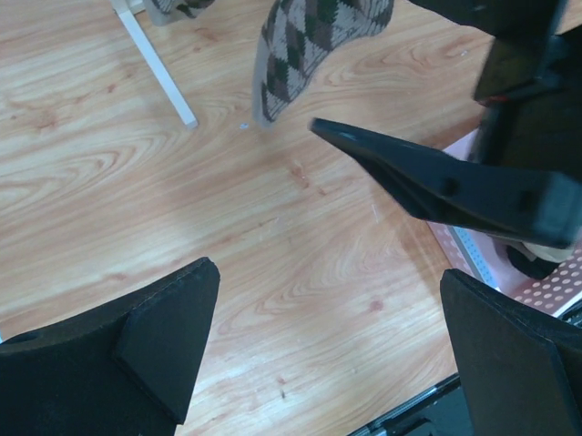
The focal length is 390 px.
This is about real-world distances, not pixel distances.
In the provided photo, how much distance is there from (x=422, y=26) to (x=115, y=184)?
0.396 meters

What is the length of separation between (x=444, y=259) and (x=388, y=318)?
96 mm

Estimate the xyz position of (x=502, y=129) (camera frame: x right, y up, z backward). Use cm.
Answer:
(10.4, 4.4, -18.5)

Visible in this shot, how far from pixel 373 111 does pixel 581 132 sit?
340 millimetres

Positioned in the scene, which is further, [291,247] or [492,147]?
[291,247]

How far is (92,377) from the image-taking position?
0.250ft

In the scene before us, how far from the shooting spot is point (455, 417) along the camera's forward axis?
44.1cm

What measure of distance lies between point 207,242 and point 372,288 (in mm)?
189

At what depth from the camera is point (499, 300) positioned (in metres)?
0.099

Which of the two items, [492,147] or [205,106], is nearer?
[492,147]

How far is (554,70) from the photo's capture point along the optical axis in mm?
160

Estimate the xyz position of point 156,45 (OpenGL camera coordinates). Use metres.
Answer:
(-0.140, 0.181, -0.425)

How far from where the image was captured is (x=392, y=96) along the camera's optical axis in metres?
0.458

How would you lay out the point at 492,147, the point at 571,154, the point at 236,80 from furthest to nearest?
the point at 236,80
the point at 492,147
the point at 571,154

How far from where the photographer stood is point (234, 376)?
41.4 centimetres

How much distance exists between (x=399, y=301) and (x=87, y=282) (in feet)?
1.072

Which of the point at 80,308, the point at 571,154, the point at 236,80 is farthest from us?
the point at 236,80

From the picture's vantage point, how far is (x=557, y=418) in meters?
0.067

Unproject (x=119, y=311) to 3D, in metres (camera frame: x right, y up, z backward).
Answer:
(-0.041, -0.023, -0.098)

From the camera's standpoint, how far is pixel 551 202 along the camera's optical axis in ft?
0.390

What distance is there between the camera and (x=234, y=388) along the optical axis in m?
0.413

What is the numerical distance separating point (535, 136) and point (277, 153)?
31.0 centimetres

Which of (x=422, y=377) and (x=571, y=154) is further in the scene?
(x=422, y=377)
